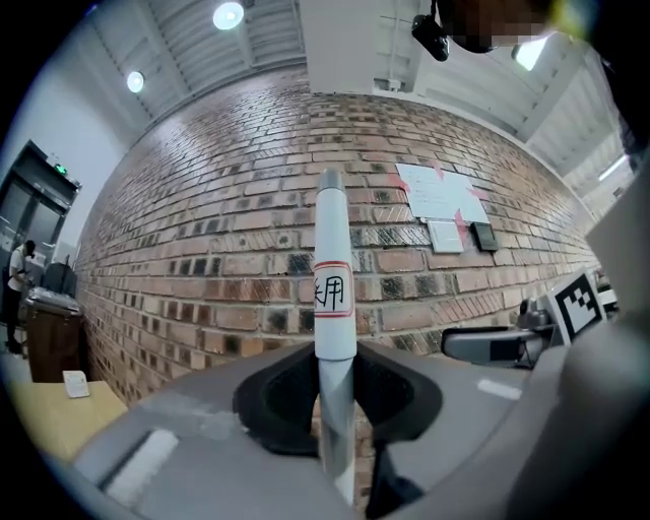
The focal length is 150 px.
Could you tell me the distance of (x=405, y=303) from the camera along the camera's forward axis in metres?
0.294

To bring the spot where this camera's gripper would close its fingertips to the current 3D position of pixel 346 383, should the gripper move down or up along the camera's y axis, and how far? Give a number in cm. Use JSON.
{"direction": "down", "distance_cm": 2.6}

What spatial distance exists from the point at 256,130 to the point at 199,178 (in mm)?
329

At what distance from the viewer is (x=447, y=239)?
0.324 metres

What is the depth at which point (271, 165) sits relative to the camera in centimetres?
43.5

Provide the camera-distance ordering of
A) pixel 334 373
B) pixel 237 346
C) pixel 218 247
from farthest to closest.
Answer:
pixel 218 247 → pixel 237 346 → pixel 334 373

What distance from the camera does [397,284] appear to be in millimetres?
306

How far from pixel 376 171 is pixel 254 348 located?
1.825 ft

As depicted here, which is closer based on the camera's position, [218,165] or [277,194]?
[277,194]

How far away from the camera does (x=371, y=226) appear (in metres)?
0.349

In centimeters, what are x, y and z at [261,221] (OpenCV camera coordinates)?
(-17.1, -10.5, 36.8)

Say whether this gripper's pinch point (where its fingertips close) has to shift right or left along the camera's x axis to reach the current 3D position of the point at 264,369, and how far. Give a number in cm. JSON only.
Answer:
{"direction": "left", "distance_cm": 4.0}

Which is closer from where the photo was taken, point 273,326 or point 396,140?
point 273,326

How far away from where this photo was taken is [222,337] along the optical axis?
28.5 centimetres

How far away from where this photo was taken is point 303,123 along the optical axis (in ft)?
1.691

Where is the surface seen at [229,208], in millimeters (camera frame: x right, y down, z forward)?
(-291, -159, 389)

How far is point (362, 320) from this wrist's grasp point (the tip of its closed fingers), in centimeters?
19.8

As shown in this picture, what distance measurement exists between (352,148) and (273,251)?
0.425m

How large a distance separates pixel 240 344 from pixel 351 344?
308 mm

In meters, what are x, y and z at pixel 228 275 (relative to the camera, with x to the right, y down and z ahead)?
(-0.240, 0.031, 0.328)

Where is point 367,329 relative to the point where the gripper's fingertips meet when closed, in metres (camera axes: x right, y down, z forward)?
(0.068, 0.078, 0.173)

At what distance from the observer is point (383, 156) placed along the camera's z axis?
425mm

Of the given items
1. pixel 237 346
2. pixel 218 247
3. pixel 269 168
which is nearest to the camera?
pixel 237 346

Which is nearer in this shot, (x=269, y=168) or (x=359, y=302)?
(x=359, y=302)

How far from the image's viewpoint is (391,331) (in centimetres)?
27.9

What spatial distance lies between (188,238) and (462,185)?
0.899m

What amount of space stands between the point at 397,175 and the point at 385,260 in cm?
28.0
